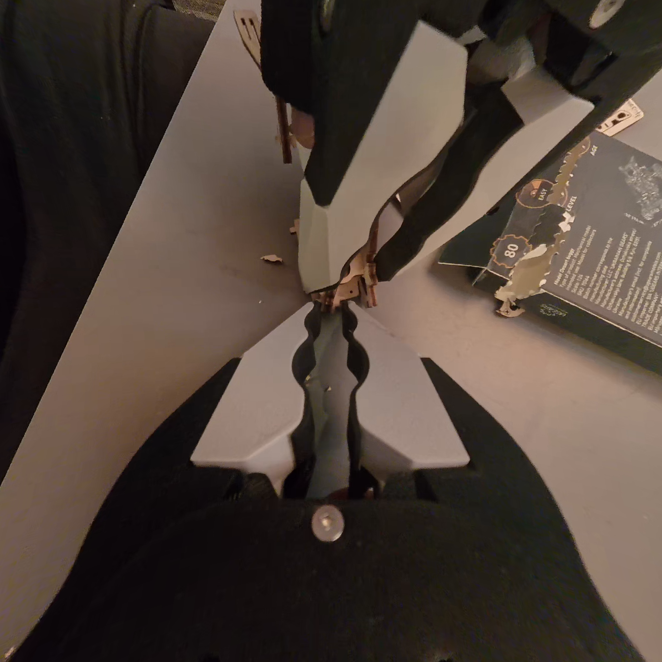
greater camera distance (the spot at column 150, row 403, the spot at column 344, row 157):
spot at column 150, row 403
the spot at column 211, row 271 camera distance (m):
0.161
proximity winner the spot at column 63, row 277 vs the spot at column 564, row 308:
spot at column 564, row 308
